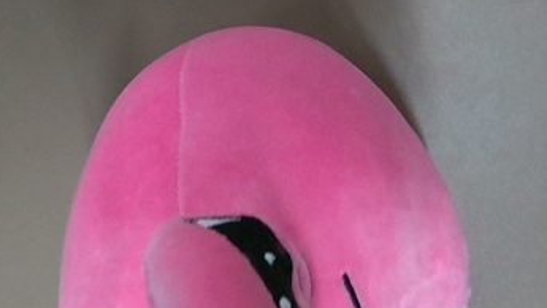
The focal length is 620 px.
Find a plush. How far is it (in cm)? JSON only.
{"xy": [265, 254], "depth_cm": 17.2}
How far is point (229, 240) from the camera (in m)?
0.167
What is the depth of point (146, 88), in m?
0.232
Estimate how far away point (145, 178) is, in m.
0.204
